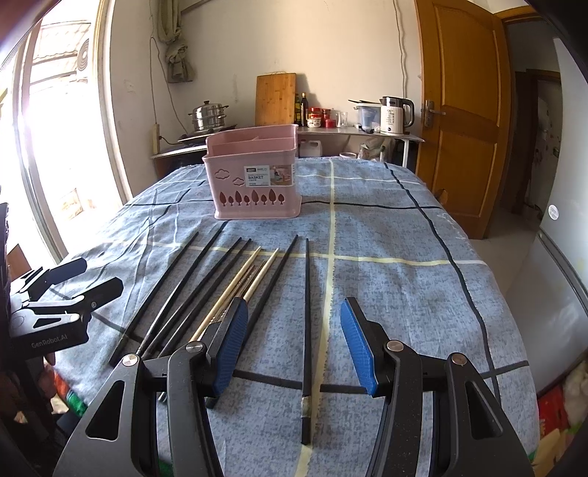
Which of the pink utensil basket at (254,184) and the kettle at (395,116) is at the front, depth-wise?
the pink utensil basket
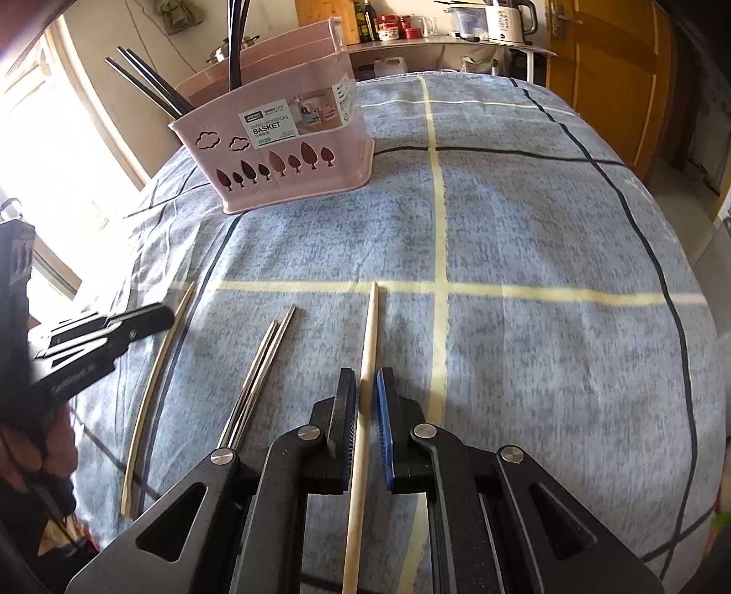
Which of the surface at (382,189) and the surface at (322,94) is at the front, depth-wise?
the surface at (322,94)
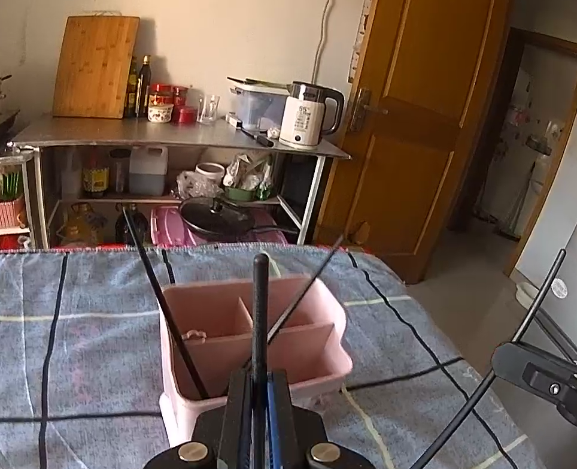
Which of the counter at (26,344) and the black chopstick at (259,319) is at the front, depth-wise?
the black chopstick
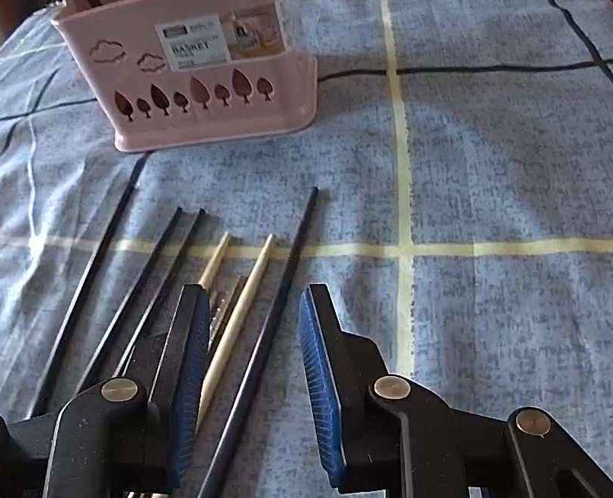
Which of the table at (558,167) and the surface at (544,68) is at the front, depth-wise?
the table at (558,167)
